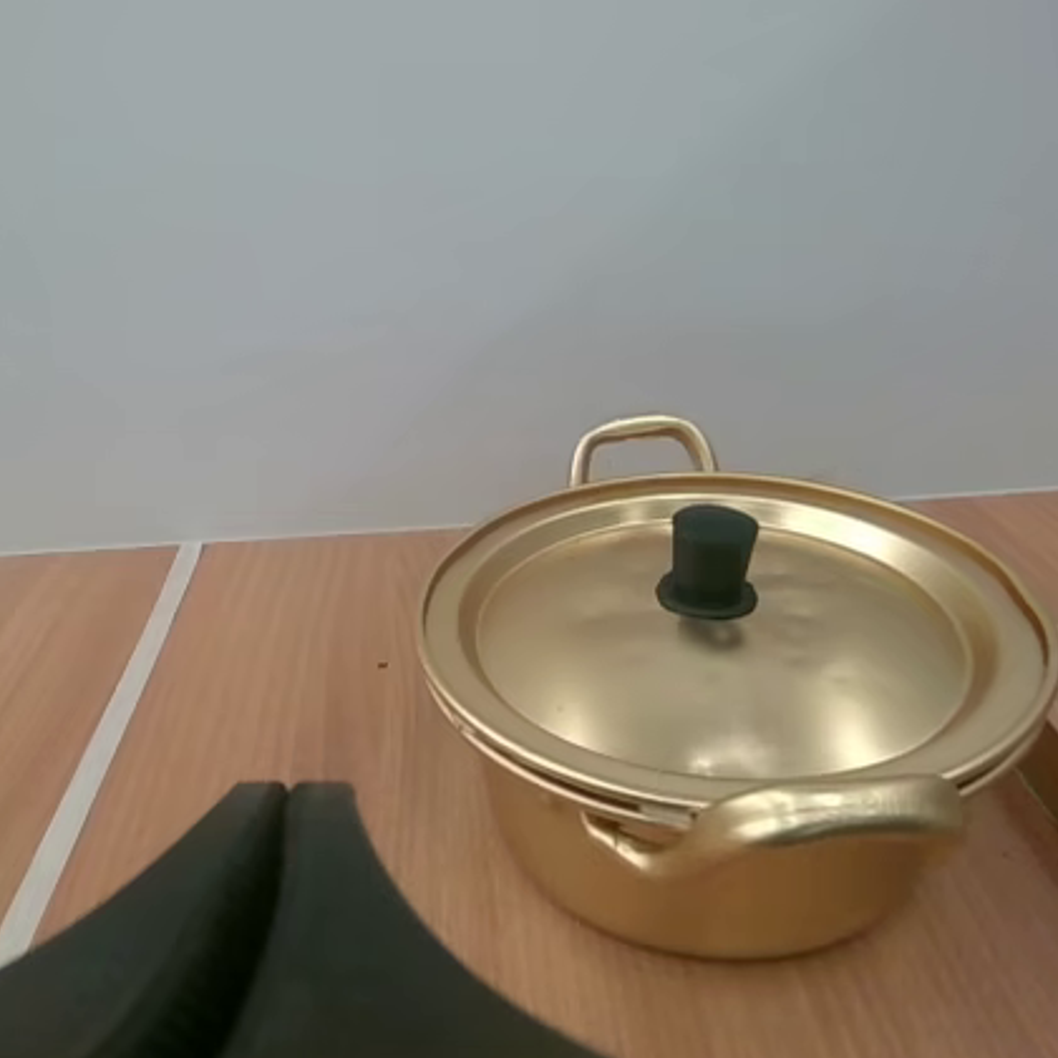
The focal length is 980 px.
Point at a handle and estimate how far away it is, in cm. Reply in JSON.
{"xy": [918, 809], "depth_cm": 18.7}
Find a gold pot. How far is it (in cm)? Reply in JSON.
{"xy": [734, 688], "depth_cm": 24.6}
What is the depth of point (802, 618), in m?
0.267
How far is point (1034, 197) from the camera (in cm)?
40.7
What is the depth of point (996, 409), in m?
0.455
